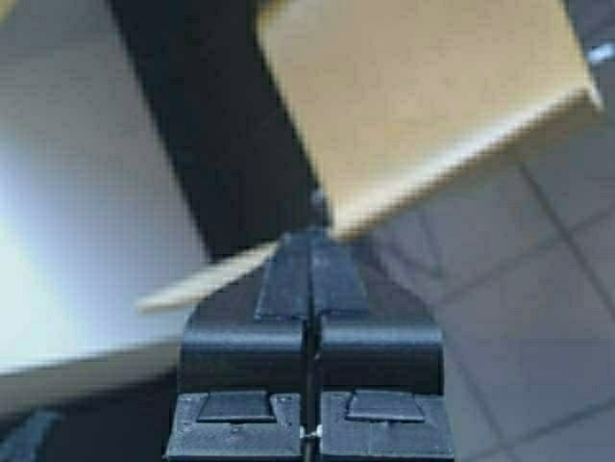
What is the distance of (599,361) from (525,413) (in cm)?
16.1

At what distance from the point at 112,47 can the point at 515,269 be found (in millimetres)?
932

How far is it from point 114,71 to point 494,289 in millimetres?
873

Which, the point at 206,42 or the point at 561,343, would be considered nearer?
the point at 561,343

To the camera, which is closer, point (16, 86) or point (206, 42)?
point (16, 86)

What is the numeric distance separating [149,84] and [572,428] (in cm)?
111.0

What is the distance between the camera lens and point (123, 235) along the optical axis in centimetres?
111.3

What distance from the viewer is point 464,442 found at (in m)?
1.156

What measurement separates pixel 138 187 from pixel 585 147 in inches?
32.13

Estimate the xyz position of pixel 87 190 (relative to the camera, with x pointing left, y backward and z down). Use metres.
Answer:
(0.431, -1.091, -0.041)

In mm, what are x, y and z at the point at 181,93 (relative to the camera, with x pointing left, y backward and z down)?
(362, -1476, -284)

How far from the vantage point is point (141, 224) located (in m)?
1.161

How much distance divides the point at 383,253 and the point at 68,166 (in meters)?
0.603

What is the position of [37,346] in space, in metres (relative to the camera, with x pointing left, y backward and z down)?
(0.421, -0.885, 0.190)

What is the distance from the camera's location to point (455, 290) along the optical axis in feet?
3.818

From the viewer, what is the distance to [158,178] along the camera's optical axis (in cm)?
126.0

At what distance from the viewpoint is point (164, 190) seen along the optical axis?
4.149 ft

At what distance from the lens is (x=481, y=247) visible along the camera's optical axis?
1137 mm

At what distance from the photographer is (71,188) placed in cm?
106.2

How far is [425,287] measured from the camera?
1195 millimetres
